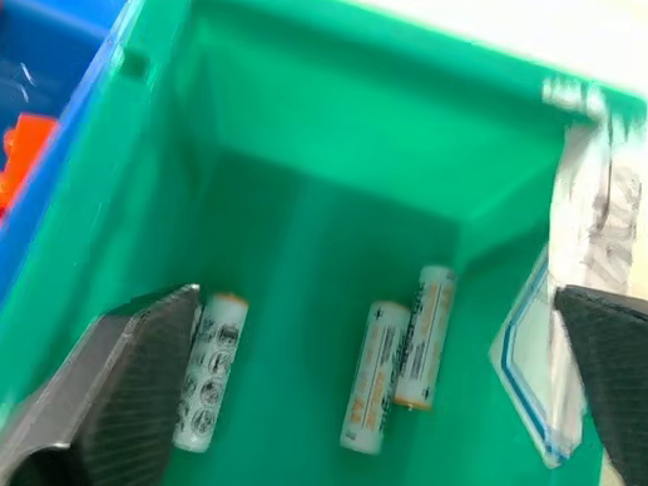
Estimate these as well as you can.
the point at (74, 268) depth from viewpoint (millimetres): 99
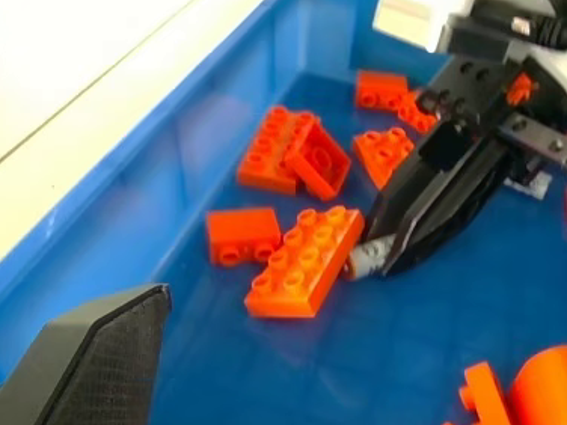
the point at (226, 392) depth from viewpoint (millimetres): 212
